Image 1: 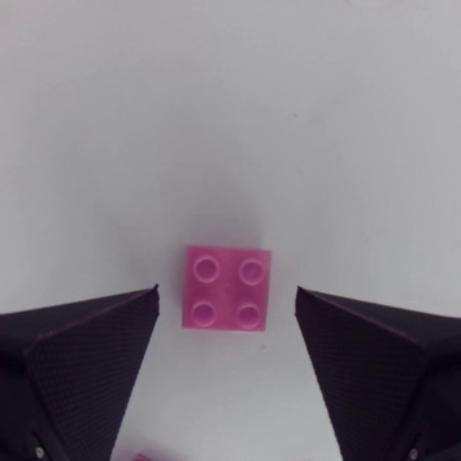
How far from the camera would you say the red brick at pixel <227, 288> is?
About 10.3 centimetres

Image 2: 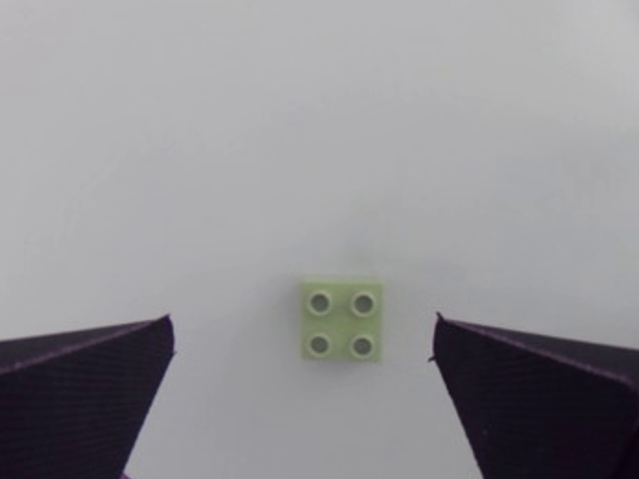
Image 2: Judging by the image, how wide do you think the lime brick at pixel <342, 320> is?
About 3.0 centimetres

